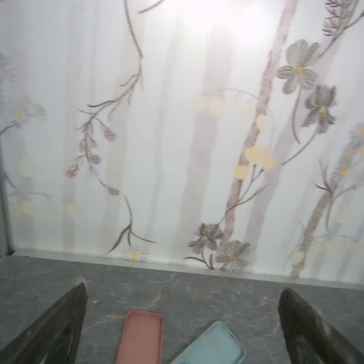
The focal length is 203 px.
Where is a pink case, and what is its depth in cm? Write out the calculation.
Pixel: (142, 337)
Edges: (121, 336), (163, 339)
Size in the image = √((163 - 121)² + (339 - 336)²) = 42 px
Physical size ≈ 7.6 cm
Depth = focal length · physical size / size in the image = 203 · 7.6 / 42 = 36.7 cm
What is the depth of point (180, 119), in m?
0.45
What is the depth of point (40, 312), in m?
0.39
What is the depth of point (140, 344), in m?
0.37
